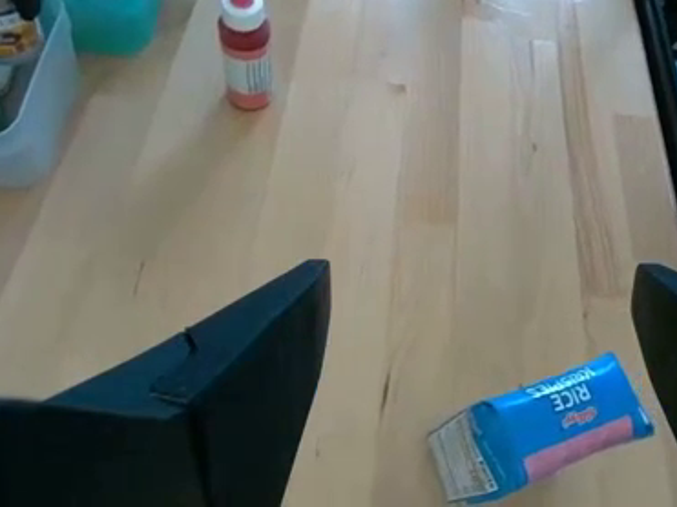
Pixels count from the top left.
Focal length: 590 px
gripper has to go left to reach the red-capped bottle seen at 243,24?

yes

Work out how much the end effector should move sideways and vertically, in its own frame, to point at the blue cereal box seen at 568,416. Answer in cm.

5.1cm to the right, then 12.4cm down

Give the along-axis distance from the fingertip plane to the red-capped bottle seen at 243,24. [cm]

30.5cm

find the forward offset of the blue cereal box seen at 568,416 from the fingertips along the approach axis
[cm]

10.7cm

